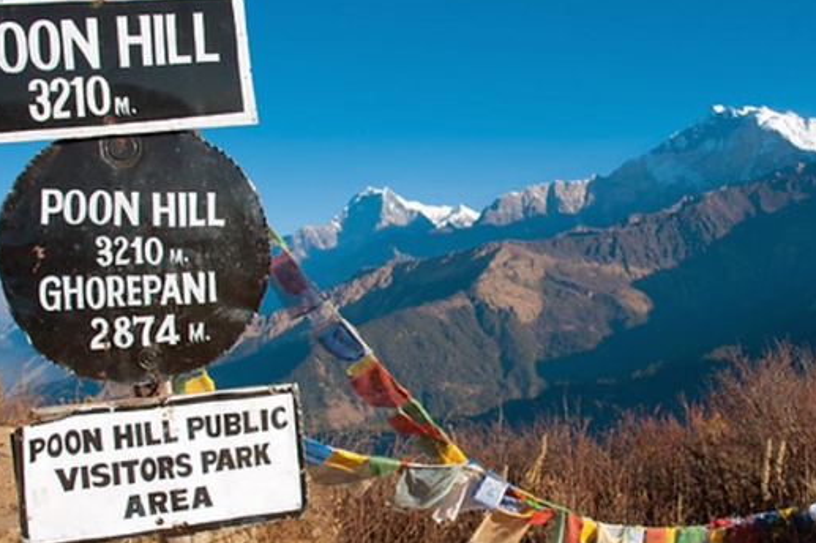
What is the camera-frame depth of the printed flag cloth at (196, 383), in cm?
464.1
